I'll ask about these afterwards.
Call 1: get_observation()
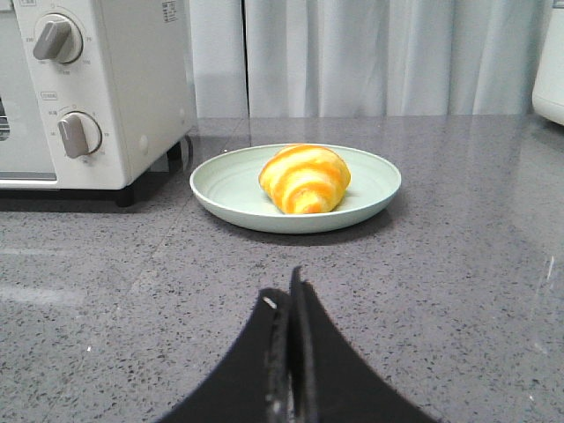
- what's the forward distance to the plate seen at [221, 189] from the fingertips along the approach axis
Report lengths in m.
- 0.314 metres
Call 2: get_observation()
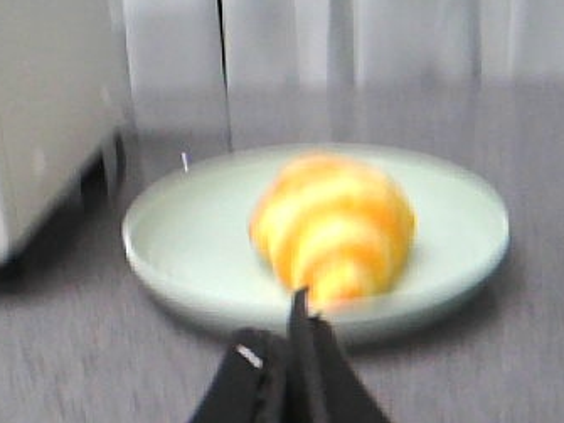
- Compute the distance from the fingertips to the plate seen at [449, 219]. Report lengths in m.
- 0.355 metres
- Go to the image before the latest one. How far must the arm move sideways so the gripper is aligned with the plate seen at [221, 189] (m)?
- 0.063 metres to the left
